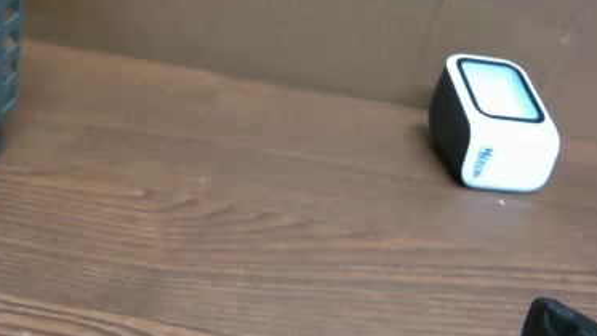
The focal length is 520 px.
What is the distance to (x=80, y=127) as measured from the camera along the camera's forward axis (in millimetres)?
446

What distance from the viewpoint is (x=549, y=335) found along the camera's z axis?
0.288ft

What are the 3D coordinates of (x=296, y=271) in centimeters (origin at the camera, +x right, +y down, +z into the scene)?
(-0.2, 6.9, 35.7)

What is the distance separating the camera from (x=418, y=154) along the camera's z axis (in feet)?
1.77

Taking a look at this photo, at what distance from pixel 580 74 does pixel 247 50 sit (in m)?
0.38

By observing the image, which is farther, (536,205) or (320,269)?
(536,205)

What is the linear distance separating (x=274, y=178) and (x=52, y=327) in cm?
22.0

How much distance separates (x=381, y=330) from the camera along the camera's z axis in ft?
1.09

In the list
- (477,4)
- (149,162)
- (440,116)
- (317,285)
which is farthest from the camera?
(477,4)

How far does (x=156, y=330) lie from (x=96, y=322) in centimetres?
3.3

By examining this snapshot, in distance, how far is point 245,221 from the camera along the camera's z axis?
1.275 feet

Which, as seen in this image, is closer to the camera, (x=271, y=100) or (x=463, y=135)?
(x=463, y=135)

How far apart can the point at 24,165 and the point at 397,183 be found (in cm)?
31.8

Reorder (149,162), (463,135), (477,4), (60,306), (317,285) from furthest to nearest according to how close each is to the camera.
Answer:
(477,4)
(463,135)
(149,162)
(317,285)
(60,306)

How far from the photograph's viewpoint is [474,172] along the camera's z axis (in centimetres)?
49.5

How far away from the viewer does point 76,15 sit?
588 mm

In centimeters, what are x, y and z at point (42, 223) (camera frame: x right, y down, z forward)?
(-17.4, 3.8, 33.6)

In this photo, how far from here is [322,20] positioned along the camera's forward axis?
23.32 inches

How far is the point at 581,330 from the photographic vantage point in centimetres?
8.3

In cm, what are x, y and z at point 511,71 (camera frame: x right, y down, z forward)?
(21.1, -9.8, 54.2)

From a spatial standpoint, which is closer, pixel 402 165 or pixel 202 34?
pixel 402 165

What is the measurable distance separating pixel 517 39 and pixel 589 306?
0.32m

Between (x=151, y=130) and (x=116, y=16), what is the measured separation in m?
0.21
